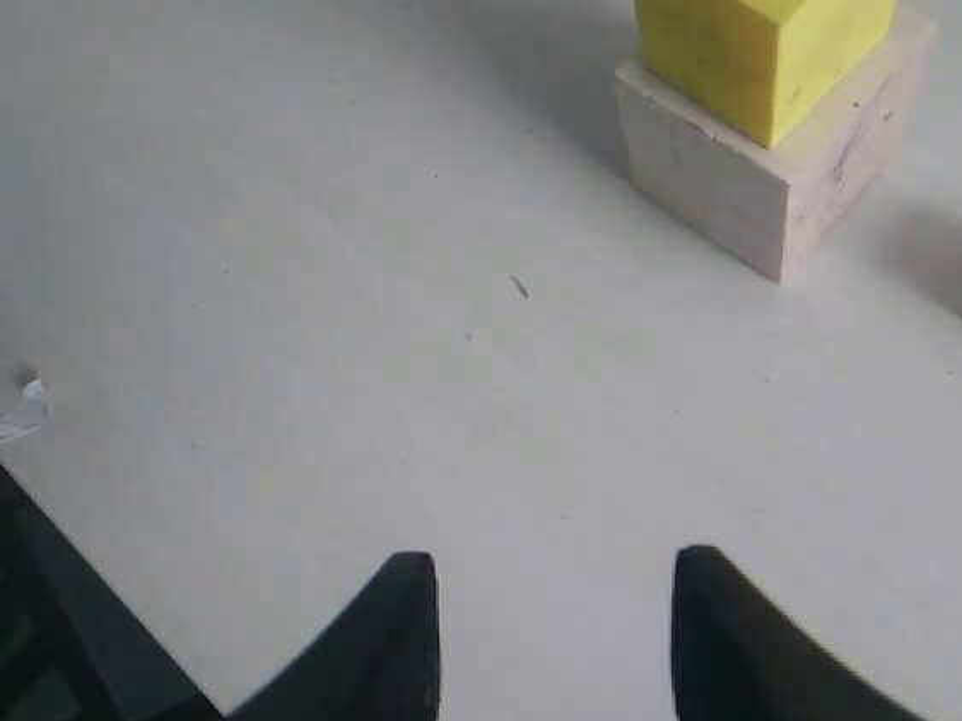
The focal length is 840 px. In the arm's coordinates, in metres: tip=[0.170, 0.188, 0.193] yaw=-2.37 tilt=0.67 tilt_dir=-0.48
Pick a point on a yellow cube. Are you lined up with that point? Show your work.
Yellow cube: pixel (757, 60)
Where the gripper would land if lowered straight down: (672, 616)
Offset right in the image ≈ 0.039 m
Offset up in the image ≈ 0.160 m
Image right, in the arm's axes = (cos(yaw), sin(yaw)) = (cos(-2.37), sin(-2.37)) = (-0.717, -0.697)
Image up, in the arm's axes = (-sin(yaw), cos(yaw)) = (0.697, -0.717)
Move = offset right × image right + offset up × image up = 0.039 × (-0.717, -0.697) + 0.160 × (0.697, -0.717) = (0.084, -0.142) m
Target = tip + move = (0.170, 0.188) + (0.084, -0.142) = (0.254, 0.046) m
Distance to move = √(0.084² + (-0.142)²) = 0.165 m
Lined up (within 0.02 m)? 0.165 ≥ 0.02, so no
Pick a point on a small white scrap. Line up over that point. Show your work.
Small white scrap: pixel (28, 410)
Where the gripper would land if lowered straight down: (672, 616)
Offset right in the image ≈ -0.314 m
Offset up in the image ≈ 0.095 m
Image right, in the arm's axes = (cos(yaw), sin(yaw)) = (cos(-2.37), sin(-2.37)) = (-0.717, -0.697)
Image up, in the arm's axes = (-sin(yaw), cos(yaw)) = (0.697, -0.717)
Move = offset right × image right + offset up × image up = -0.314 × (-0.717, -0.697) + 0.095 × (0.697, -0.717) = (0.291, 0.151) m
Target = tip + move = (0.170, 0.188) + (0.291, 0.151) = (0.461, 0.339) m
Distance to move = √(0.291² + 0.151²) = 0.328 m
Already lined up (within 0.02 m)? 0.328 ≥ 0.02, so no
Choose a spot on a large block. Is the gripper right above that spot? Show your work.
Large block: pixel (764, 204)
Where the gripper would land if lowered straight down: (672, 616)
Offset right in the image ≈ 0.040 m
Offset up in the image ≈ 0.143 m
Image right, in the arm's axes = (cos(yaw), sin(yaw)) = (cos(-2.37), sin(-2.37)) = (-0.717, -0.697)
Image up, in the arm's axes = (-sin(yaw), cos(yaw)) = (0.697, -0.717)
Move = offset right × image right + offset up × image up = 0.040 × (-0.717, -0.697) + 0.143 × (0.697, -0.717) = (0.071, -0.130) m
Target = tip + move = (0.170, 0.188) + (0.071, -0.130) = (0.241, 0.058) m
Distance to move = √(0.071² + (-0.130)²) = 0.148 m
Lined up (within 0.02 m)? 0.148 ≥ 0.02, so no
